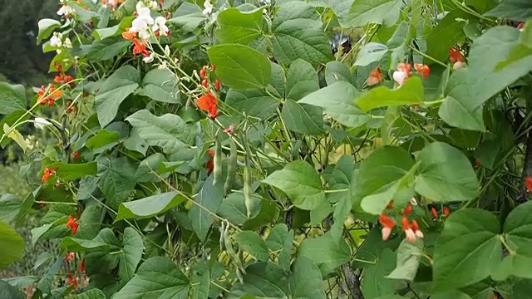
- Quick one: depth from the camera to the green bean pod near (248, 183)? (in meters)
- About 1.33 meters.
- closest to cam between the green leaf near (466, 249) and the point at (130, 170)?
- The green leaf near (466, 249) is the nearer one.
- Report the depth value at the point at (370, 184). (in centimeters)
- Maybe 104 centimeters.
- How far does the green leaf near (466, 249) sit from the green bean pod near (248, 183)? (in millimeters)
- Just about 410 millimeters.
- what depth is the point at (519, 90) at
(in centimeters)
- About 119 centimeters from the camera.
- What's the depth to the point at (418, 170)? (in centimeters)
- Close to 103 centimeters.
